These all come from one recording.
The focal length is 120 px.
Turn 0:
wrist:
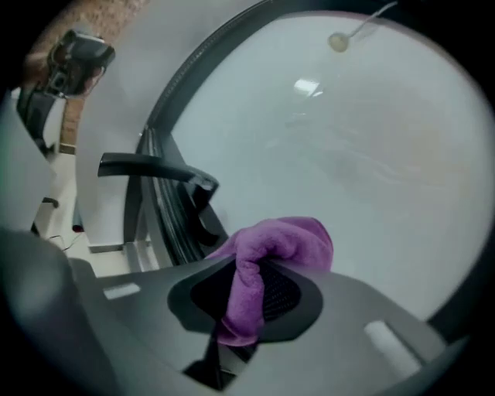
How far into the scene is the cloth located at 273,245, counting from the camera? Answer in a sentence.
The distance between the lens and the cloth located at 273,245 is 88 mm.
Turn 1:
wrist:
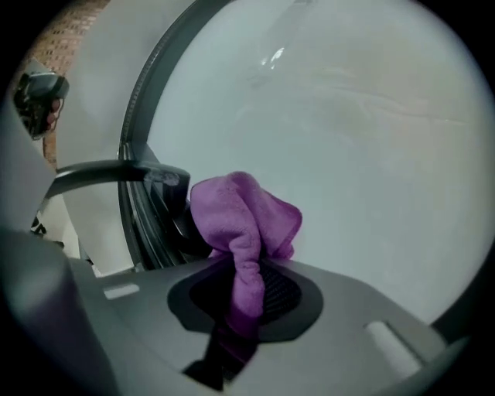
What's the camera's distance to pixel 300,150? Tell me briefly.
Along the camera's viewing axis, pixel 300,150 is 92 mm out.
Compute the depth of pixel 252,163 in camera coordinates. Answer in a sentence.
From the viewpoint of this photo, pixel 252,163 is 118 mm away.
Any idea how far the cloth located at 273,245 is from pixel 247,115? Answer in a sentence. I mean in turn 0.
The actual distance between the cloth located at 273,245 and pixel 247,115 is close to 213 mm.
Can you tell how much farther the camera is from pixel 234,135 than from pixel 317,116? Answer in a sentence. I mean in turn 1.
Subtracting the depth of pixel 317,116 from that of pixel 234,135 gives 48 mm.
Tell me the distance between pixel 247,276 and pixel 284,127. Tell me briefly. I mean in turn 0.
The distance separating pixel 247,276 and pixel 284,127 is roughly 185 mm.
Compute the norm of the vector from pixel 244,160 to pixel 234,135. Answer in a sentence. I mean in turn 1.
Taking depth into account, pixel 244,160 and pixel 234,135 are 34 mm apart.
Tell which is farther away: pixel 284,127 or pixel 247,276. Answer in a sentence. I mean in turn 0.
Seen from the camera, of pixel 284,127 and pixel 247,276 the further one is pixel 284,127.
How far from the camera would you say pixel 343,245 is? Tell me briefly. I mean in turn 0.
The camera sees pixel 343,245 at a depth of 106 mm.
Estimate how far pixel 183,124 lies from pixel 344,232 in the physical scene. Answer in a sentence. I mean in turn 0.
Measured in 3D, the distance from pixel 344,232 to pixel 183,124 is 461 mm.
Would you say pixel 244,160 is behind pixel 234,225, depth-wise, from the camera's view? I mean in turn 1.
yes
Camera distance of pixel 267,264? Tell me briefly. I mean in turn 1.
The camera depth at pixel 267,264 is 80 mm.
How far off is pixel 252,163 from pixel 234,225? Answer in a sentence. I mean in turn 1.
A straight line from pixel 234,225 to pixel 252,163 would be 67 mm long.
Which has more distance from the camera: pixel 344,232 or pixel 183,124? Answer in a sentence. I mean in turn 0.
Of the pair pixel 183,124 and pixel 344,232, the one farther out is pixel 183,124.
